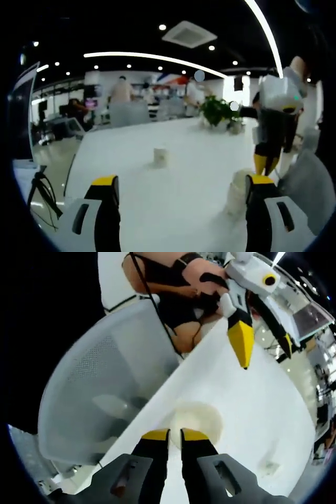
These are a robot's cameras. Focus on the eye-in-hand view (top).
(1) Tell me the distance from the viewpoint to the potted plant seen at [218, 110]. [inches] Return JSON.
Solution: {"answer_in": 32.1}
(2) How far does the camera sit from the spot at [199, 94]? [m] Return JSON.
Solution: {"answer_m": 1.690}
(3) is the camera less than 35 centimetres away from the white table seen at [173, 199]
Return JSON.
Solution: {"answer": true}
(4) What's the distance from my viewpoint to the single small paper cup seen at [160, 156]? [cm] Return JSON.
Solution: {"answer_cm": 40.5}
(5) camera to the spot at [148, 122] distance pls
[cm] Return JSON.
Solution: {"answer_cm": 122.4}
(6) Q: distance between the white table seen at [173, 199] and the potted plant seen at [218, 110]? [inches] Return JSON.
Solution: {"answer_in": 28.2}
